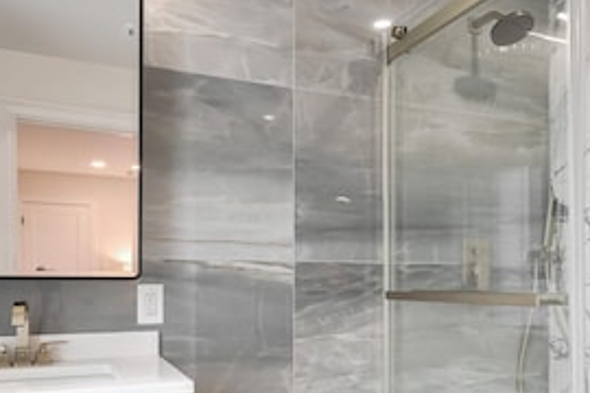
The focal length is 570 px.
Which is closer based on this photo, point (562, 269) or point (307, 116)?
point (562, 269)

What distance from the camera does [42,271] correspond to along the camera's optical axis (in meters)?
1.64

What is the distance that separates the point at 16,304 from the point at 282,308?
2.81 feet

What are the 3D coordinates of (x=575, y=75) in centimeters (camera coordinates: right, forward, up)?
(70, 149, 29)

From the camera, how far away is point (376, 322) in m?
2.15

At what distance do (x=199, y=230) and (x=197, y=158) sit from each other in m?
0.24

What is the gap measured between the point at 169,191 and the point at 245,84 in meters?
0.47

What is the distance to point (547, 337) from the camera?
1.50m

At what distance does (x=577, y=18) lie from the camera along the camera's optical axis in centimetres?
148

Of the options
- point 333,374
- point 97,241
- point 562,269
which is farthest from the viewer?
point 333,374

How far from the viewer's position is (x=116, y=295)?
1.76 meters

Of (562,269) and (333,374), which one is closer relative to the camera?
(562,269)

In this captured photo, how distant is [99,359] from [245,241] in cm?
61

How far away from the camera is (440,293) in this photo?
6.27ft

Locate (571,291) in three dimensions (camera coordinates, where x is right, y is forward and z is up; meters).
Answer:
(0.68, 1.40, -0.24)

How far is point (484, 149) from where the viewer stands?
1.87 metres

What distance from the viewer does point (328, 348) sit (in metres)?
2.05

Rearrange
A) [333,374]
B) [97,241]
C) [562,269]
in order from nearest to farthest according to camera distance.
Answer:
1. [562,269]
2. [97,241]
3. [333,374]

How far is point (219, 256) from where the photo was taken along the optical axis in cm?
192

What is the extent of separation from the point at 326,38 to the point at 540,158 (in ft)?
3.09

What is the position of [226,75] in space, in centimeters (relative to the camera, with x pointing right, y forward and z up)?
(-24, 203, 39)

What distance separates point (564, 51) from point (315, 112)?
88cm
